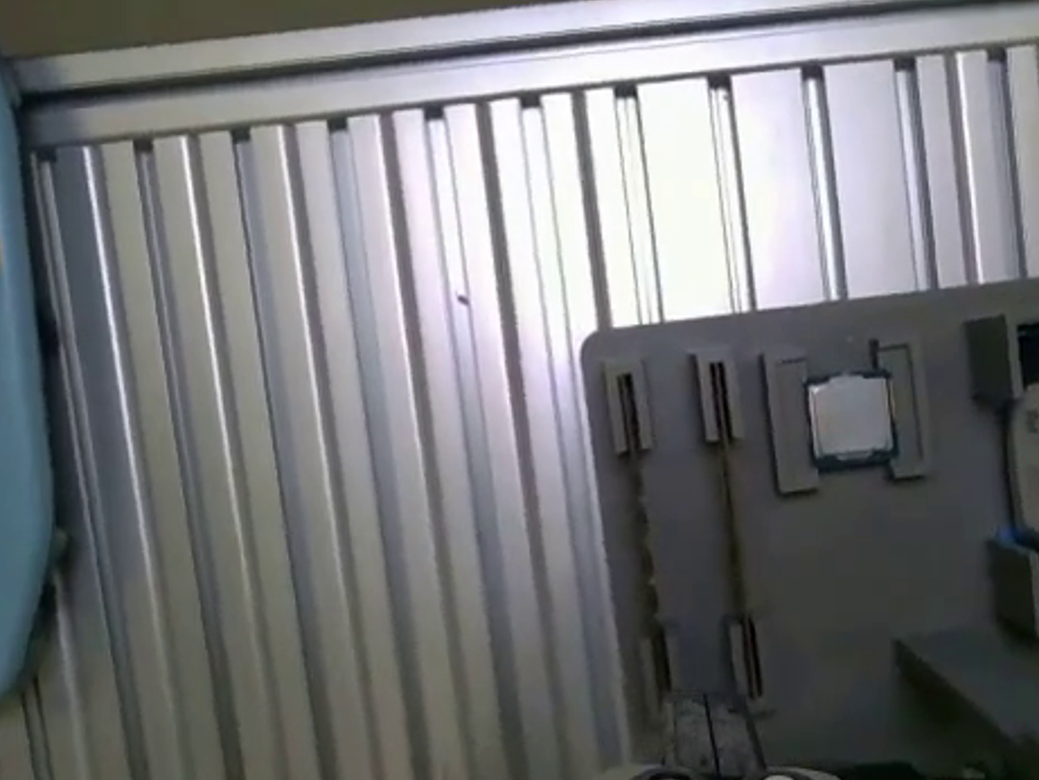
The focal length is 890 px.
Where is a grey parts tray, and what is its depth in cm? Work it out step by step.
Pixel: (776, 562)
Edges: (611, 566), (1005, 520)
Size in pixels = √((1005 - 611)² + (566 - 520)²) = 397 px
Actual size ≈ 16.7 cm
Distance from the camera = focal length · actual size / size in pixels = 890 · 16.7 / 397 = 37.4 cm
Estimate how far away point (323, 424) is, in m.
0.37
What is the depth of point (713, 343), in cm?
36.5
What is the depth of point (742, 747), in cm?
14.6
